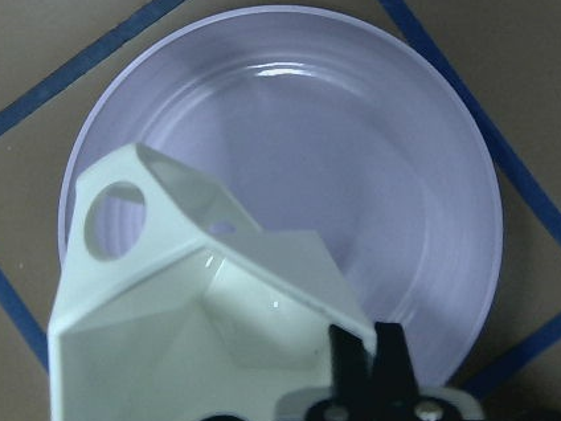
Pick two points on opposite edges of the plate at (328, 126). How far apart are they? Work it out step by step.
Actual size ≈ 19.2 cm
Edges: (99, 100), (500, 240)
Size in the image = sqrt((500 - 99)^2 + (240 - 100)^2) = 425 px
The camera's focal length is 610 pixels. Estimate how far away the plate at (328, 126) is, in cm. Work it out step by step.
Distance from the camera = focal length * actual size / size in the image = 610 * 19.2 / 425 = 27.6 cm
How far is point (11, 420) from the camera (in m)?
0.30
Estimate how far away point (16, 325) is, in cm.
30.2
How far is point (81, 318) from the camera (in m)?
0.15
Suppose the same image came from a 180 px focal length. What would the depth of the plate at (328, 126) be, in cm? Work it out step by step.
Distance from the camera = focal length * actual size / size in the image = 180 * 19.2 / 425 = 8.1 cm
